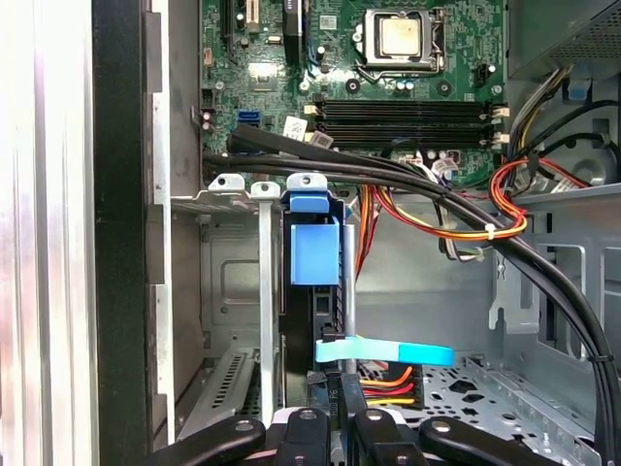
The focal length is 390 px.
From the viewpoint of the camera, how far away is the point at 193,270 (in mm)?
290

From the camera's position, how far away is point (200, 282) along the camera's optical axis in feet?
1.022

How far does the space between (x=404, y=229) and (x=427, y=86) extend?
118 millimetres

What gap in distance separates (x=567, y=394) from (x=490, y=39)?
0.900 feet

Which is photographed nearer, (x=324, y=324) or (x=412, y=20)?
(x=324, y=324)

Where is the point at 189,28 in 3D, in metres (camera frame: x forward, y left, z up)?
(0.278, 0.088, 0.153)

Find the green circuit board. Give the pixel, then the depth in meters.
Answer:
(389,88), 0.308 meters

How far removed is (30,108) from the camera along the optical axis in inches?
12.22

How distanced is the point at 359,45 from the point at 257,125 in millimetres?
104

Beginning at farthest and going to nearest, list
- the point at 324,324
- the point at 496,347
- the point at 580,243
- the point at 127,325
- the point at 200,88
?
1. the point at 496,347
2. the point at 200,88
3. the point at 580,243
4. the point at 324,324
5. the point at 127,325

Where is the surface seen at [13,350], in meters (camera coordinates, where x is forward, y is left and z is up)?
(0.313, 0.246, -0.093)

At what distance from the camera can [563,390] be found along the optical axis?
0.823ft

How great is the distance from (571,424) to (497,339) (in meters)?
0.112

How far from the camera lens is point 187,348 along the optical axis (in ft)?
0.847

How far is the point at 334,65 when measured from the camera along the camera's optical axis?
0.306 meters

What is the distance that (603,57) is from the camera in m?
0.285

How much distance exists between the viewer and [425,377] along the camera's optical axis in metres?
0.301

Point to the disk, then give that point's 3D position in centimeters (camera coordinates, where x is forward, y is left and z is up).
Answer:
[315,253], at (16.6, -0.2, -0.7)

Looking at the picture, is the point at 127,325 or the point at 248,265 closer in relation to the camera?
the point at 127,325
